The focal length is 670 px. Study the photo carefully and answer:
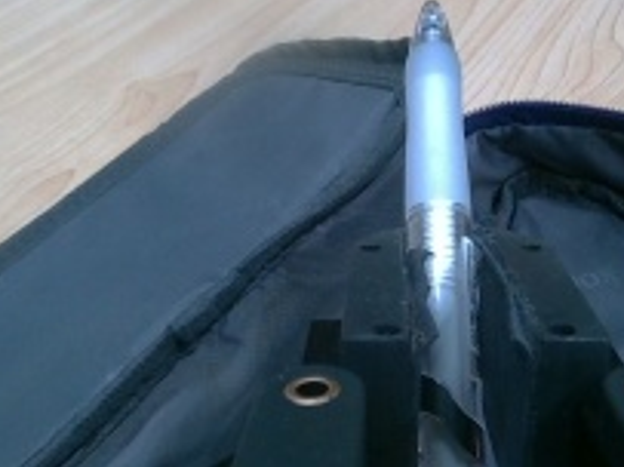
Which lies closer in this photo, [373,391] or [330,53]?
[373,391]

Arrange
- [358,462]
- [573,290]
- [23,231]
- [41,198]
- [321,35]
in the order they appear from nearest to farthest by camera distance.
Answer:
[358,462] → [573,290] → [23,231] → [41,198] → [321,35]

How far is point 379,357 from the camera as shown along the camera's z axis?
0.078 metres

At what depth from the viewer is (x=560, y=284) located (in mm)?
86

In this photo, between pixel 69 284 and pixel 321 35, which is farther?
pixel 321 35

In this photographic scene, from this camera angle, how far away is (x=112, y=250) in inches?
7.98

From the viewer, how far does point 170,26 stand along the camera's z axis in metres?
0.311

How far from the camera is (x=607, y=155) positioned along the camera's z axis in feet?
0.616

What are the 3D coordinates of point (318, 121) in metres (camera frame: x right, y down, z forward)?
(0.002, -0.035, 0.211)

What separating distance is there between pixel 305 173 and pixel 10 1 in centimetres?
21.8

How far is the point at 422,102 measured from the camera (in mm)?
139

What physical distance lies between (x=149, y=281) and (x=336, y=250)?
2.03 inches

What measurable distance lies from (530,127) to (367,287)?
0.415ft

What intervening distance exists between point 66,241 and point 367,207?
9.4 centimetres

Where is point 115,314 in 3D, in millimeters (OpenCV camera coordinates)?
(-51, 21, 180)

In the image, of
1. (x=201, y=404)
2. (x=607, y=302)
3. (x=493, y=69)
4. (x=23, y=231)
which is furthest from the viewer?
(x=493, y=69)

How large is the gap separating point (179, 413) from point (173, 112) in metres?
0.146

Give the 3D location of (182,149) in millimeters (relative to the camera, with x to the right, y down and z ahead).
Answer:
(-43, -28, 230)

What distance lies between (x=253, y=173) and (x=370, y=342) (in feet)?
0.442

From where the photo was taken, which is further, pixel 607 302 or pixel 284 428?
pixel 607 302

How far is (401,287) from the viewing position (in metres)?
0.090

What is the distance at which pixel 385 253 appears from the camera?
0.341 feet

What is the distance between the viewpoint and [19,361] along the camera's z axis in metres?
0.178
